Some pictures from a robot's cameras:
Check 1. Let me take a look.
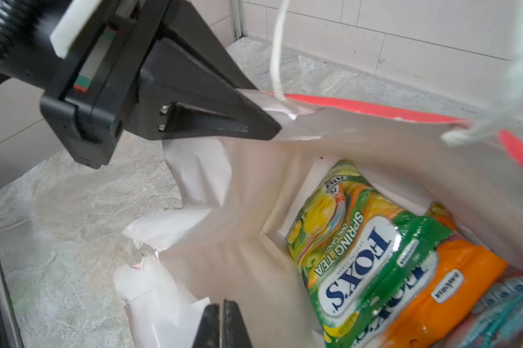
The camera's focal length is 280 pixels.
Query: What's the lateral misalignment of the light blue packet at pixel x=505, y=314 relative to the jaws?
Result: right 16.9 cm
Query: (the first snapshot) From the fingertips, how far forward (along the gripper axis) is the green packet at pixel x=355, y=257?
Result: approx. 12.0 cm
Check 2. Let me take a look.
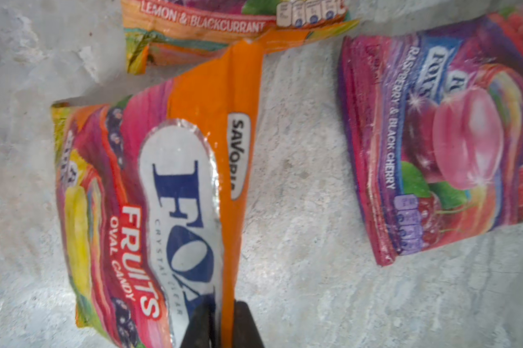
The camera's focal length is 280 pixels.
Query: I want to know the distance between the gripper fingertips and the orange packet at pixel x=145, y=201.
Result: approx. 4.7 cm
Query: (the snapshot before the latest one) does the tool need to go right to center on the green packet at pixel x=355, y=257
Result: yes
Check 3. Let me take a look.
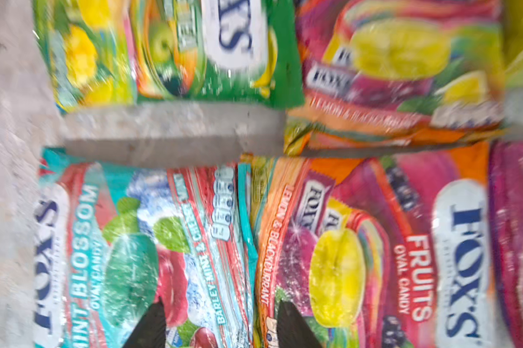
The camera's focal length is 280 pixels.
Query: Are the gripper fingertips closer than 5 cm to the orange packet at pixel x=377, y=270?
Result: no
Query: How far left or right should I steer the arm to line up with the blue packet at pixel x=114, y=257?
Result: left 5.9 cm
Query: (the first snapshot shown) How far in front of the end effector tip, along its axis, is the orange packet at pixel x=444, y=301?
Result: approx. 6.0 cm
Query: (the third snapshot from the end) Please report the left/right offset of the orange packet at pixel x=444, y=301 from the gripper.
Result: right 14.5 cm
